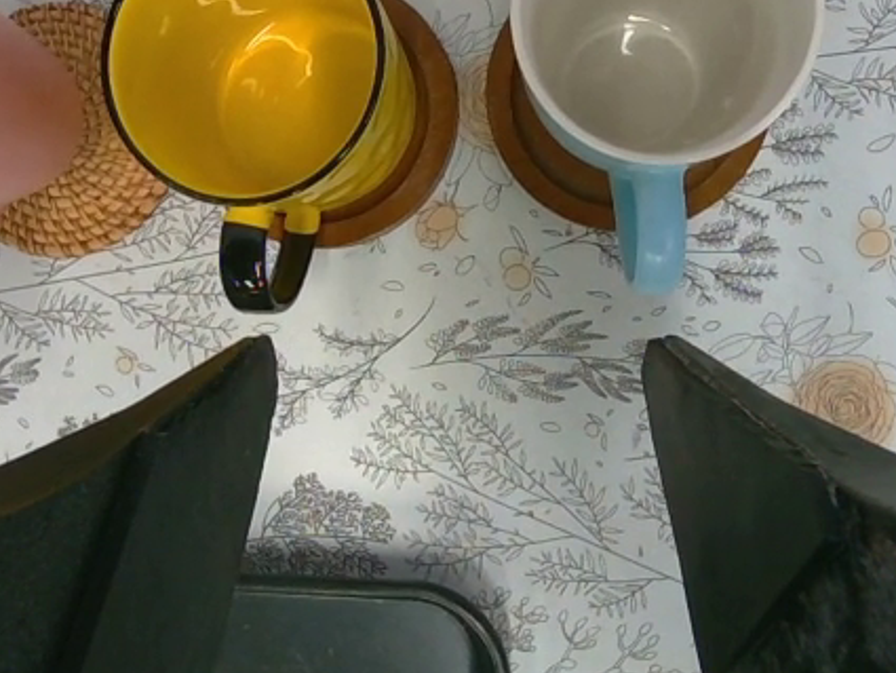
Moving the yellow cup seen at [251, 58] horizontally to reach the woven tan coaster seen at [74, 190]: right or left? Left.
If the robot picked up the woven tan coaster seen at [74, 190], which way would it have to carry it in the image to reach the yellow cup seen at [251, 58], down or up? Up.
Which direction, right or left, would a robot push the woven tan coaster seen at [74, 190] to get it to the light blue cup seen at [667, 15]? Right.
